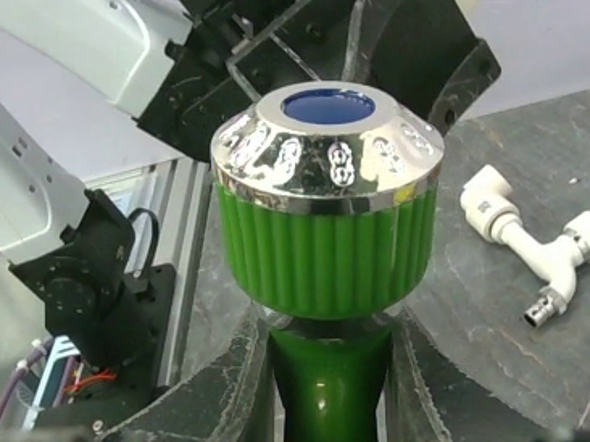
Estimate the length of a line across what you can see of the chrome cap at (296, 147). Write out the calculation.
True size ≈ 3.7 cm
Endpoints: (211, 147), (442, 147)
Apparent size = 442 - 211 = 231 px
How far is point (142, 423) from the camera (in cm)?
8.1
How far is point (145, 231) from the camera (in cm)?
69.1
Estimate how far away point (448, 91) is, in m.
0.285
